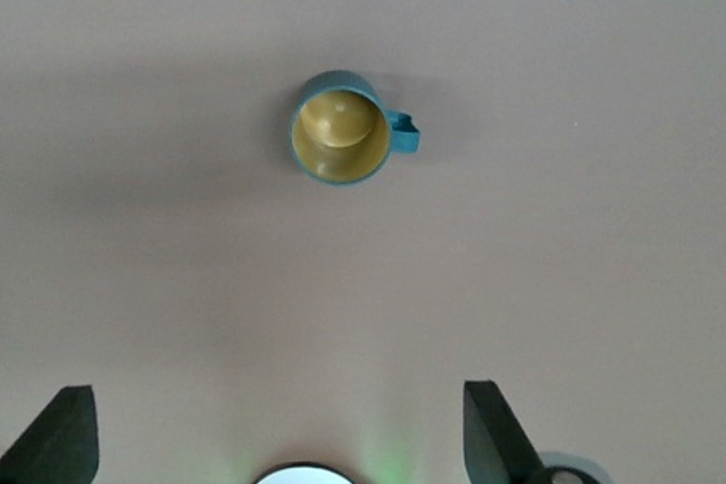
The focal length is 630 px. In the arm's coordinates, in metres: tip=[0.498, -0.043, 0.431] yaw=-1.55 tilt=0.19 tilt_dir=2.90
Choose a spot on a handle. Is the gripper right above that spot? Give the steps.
Handle: at (405, 139)
Going straight down, the gripper lands at: (327, 92)
Offset right in the picture ≈ 0.065 m
Offset up in the picture ≈ -0.026 m
Picture right, in the arm's axes = (cos(yaw), sin(yaw)) = (cos(-1.55), sin(-1.55)) = (0.021, -1.000)
Picture up, in the arm's axes = (-sin(yaw), cos(yaw)) = (1.000, 0.021)
Move = offset right × picture right + offset up × picture up = 0.065 × (0.021, -1.000) + (-0.026) × (1.000, 0.021) = (-0.025, -0.066) m
Goal = tip + move = (0.498, -0.043) + (-0.025, -0.066) = (0.473, -0.109) m
Length of the move = √((-0.025)² + (-0.066)²) = 0.071 m
Lined up (within 0.02 m)? 0.071 ≥ 0.02, so no
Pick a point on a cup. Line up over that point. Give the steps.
Cup: at (344, 133)
Going straight down, the gripper lands at: (327, 92)
Offset right in the picture ≈ 0.015 m
Offset up in the picture ≈ -0.039 m
Picture right, in the arm's axes = (cos(yaw), sin(yaw)) = (cos(-1.55), sin(-1.55)) = (0.021, -1.000)
Picture up, in the arm's axes = (-sin(yaw), cos(yaw)) = (1.000, 0.021)
Move = offset right × picture right + offset up × picture up = 0.015 × (0.021, -1.000) + (-0.039) × (1.000, 0.021) = (-0.039, -0.016) m
Goal = tip + move = (0.498, -0.043) + (-0.039, -0.016) = (0.459, -0.059) m
Length of the move = √((-0.039)² + (-0.016)²) = 0.042 m
Lined up before the move (within 0.02 m)? 0.042 ≥ 0.02, so no
